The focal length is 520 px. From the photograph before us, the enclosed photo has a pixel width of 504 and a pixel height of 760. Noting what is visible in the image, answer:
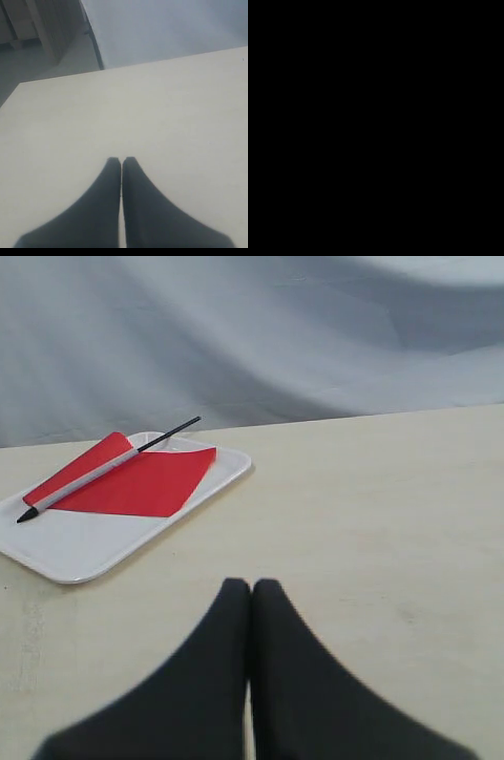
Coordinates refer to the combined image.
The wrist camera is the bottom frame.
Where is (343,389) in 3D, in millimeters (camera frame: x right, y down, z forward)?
(167, -215, 938)

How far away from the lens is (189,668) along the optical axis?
78 mm

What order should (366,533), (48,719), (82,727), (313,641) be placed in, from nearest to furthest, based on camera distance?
(82,727)
(313,641)
(48,719)
(366,533)

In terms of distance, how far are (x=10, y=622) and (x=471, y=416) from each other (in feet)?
1.70

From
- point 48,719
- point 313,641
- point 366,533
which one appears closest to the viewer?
point 313,641

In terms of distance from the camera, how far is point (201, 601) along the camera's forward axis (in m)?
0.39

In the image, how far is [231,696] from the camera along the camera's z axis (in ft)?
0.23

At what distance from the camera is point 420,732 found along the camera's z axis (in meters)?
0.06

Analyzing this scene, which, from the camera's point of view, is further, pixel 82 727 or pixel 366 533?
pixel 366 533

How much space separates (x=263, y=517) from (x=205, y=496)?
0.07 metres

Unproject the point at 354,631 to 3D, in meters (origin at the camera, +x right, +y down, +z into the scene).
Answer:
(0.068, 0.081, 0.349)

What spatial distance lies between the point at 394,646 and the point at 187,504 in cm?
23.8

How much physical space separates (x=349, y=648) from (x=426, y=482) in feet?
0.71

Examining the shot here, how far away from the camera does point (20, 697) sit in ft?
1.09

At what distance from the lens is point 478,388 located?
0.95 meters

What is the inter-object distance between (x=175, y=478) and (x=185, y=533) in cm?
9.9

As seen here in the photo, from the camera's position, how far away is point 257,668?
9.6 centimetres

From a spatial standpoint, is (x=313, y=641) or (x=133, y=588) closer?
(x=313, y=641)

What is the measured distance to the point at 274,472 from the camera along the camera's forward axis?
537mm

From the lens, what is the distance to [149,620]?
0.38m

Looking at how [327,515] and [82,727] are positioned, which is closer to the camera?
[82,727]

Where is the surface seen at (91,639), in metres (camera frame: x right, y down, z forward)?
(-0.112, 0.092, 0.366)

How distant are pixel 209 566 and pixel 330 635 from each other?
0.385 ft
